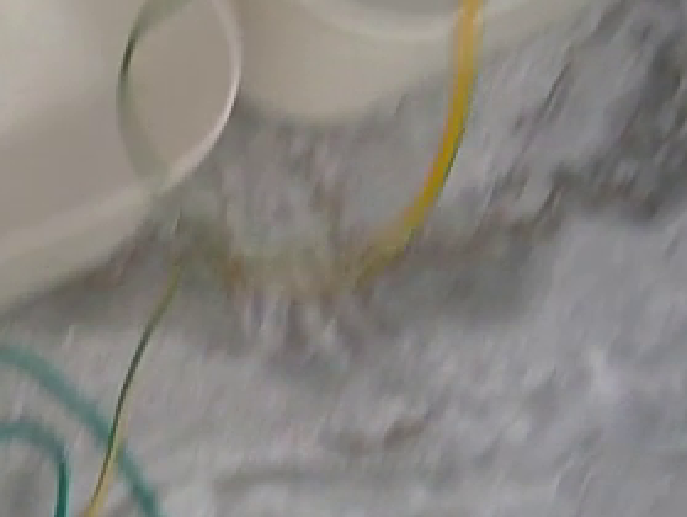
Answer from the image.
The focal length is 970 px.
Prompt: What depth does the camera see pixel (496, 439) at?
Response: Roughly 34.6 centimeters from the viewpoint.

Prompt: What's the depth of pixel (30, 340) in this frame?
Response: The camera is 28.9 centimeters from pixel (30, 340).

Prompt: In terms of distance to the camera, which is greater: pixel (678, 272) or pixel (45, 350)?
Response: pixel (678, 272)

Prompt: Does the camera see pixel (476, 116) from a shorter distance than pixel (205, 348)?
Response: No.

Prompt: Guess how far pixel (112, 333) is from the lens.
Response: That's 30.1 centimeters.

